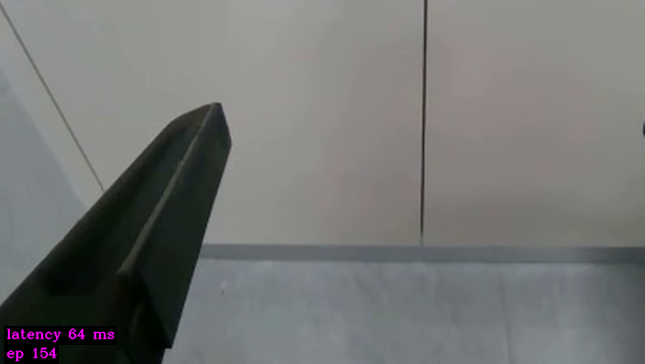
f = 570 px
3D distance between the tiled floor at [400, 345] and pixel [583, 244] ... 278 millimeters
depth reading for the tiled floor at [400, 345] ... 768 millimeters
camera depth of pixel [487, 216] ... 693 millimeters
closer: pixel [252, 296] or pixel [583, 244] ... pixel [583, 244]
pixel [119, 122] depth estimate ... 640 millimeters
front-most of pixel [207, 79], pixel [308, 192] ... pixel [207, 79]
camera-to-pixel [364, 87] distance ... 564 millimeters
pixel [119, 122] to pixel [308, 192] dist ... 223 millimeters
